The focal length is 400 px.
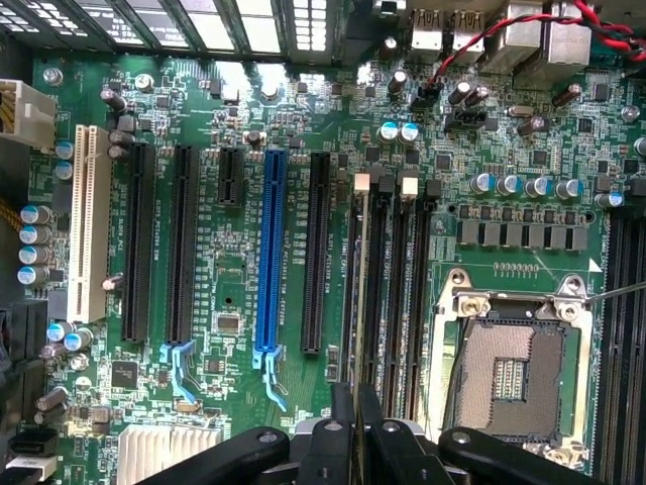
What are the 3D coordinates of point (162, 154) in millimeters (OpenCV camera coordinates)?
(-75, -44, 186)

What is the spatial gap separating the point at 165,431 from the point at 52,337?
0.07 m

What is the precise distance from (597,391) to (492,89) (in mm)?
155

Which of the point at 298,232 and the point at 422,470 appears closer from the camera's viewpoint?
the point at 422,470

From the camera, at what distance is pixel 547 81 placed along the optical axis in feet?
0.58

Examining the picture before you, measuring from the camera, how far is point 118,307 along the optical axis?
7.35 inches

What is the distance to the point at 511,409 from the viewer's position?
0.19 m

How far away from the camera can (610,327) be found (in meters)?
0.19

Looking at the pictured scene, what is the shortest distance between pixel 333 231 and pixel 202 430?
112mm

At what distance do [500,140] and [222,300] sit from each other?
152 millimetres

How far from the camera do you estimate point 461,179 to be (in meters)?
0.19

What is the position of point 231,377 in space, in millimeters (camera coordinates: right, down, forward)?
(-43, 62, 188)

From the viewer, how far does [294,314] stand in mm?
189

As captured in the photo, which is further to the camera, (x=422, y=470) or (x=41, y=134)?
(x=41, y=134)

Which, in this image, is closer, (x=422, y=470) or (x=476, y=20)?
(x=422, y=470)

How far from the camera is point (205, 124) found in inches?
7.33

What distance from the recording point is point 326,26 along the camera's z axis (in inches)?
6.06

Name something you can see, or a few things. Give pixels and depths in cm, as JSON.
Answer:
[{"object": "open processor socket", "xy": [510, 369], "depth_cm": 18.9}]
